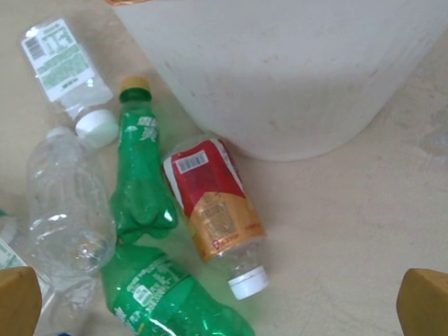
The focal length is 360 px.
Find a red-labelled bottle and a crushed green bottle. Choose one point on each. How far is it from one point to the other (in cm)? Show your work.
Red-labelled bottle: at (213, 204), depth ≈ 28.2 cm
Crushed green bottle: at (172, 305), depth ≈ 26.4 cm
Gap across the image ≈ 7.8 cm
Depth gap = 28.2 - 26.4 = 1.8 cm
Distance = √(gap across the image² + depth gap²) = √(7.8² + 1.8²) = 8.0 cm
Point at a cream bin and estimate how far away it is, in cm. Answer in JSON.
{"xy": [310, 57], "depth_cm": 16.3}
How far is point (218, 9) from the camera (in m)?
0.133
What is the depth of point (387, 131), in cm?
33.7
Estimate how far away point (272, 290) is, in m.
0.308
